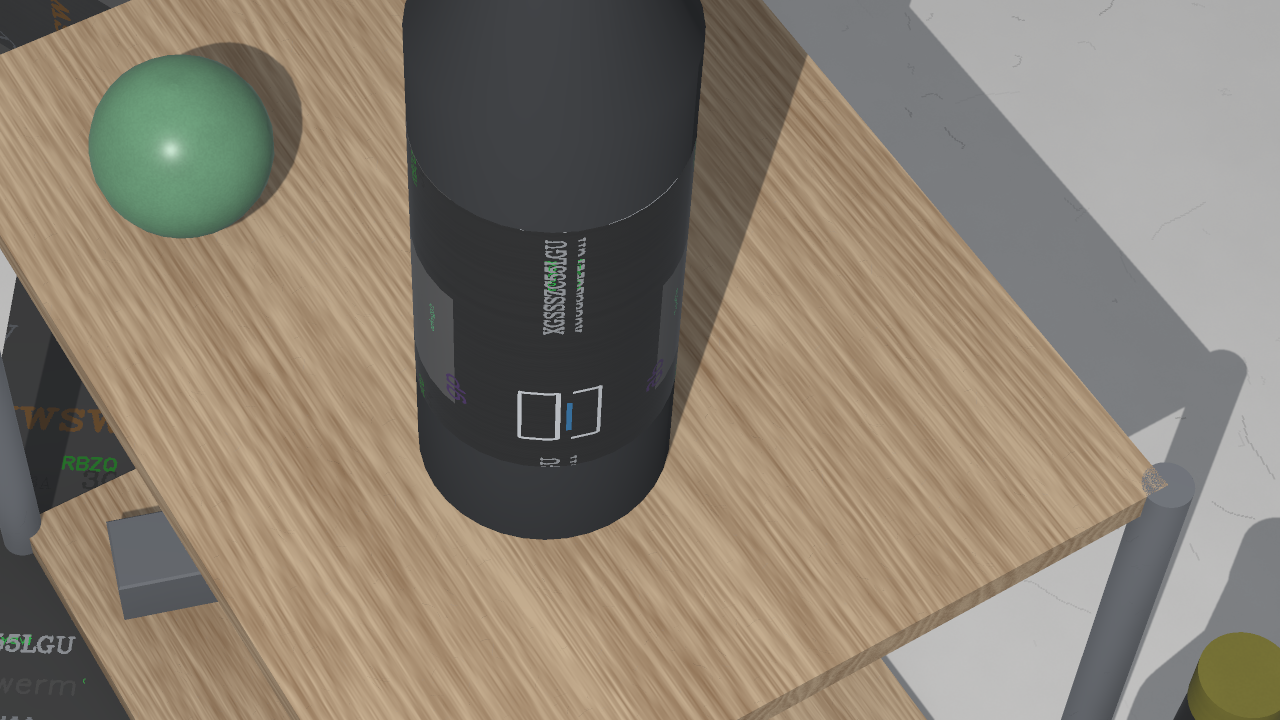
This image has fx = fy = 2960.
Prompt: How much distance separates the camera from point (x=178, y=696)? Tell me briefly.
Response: Point (x=178, y=696) has a depth from the camera of 44.8 in.

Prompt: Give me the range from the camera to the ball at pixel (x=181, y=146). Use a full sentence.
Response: Looking through the camera, the ball at pixel (x=181, y=146) is about 34.9 in away.

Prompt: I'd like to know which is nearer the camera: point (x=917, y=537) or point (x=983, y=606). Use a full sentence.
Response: Between point (x=917, y=537) and point (x=983, y=606), the lens is nearest to point (x=917, y=537).

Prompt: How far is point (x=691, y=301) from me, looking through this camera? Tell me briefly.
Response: The range from the camera to point (x=691, y=301) is 36.4 in.

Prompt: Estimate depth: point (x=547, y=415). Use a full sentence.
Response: The distance from the camera to point (x=547, y=415) comes out to 32.2 in.

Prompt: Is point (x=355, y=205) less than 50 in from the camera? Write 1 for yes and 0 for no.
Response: 1

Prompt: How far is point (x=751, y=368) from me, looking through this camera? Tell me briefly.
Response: Measured from the camera, point (x=751, y=368) is 35.8 in away.

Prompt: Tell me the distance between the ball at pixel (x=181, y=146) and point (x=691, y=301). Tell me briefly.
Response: The ball at pixel (x=181, y=146) and point (x=691, y=301) are 6.5 in apart.

